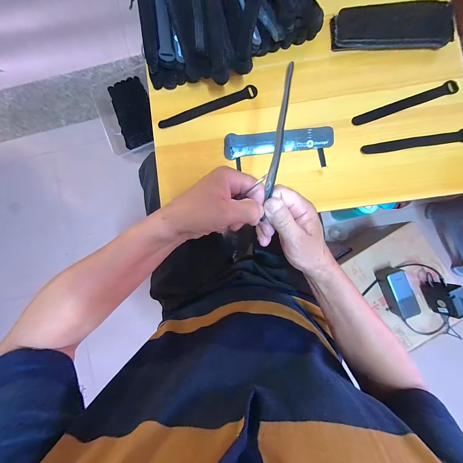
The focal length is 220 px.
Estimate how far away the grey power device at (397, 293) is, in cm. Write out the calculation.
Opposite edges: (387, 266), (409, 318)
Actual size ≈ 15.8 cm
Apparent size = sqrt((409 - 387)^2 + (318 - 266)^2) = 56 px
Depth = focal length * actual size / apparent size = 220 * 15.8 / 56 = 62.1 cm
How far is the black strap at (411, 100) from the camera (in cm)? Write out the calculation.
Opposite edges: (351, 121), (457, 85)
Actual size ≈ 20.9 cm
Apparent size = sqrt((457 - 351)^2 + (121 - 85)^2) = 112 px
Depth = focal length * actual size / apparent size = 220 * 20.9 / 112 = 41.1 cm
